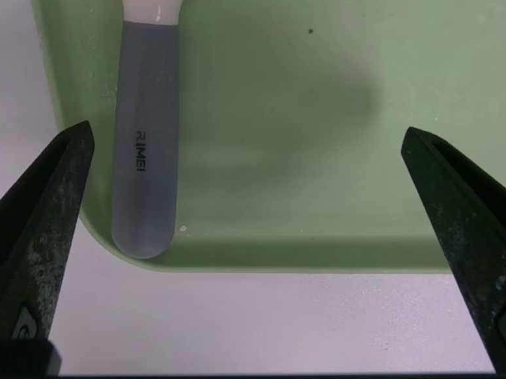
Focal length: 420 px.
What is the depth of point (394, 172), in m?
0.15
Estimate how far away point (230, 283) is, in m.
0.18
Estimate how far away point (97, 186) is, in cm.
16.6
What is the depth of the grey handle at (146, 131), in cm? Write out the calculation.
Real size ≈ 8.2 cm
Edge pixels: (142, 258), (150, 24)
Apparent size = sqrt((150 - 142)^2 + (258 - 24)^2) = 234 px
Distance = focal length * real size / apparent size = 420 * 8.2 / 234 = 14.7 cm
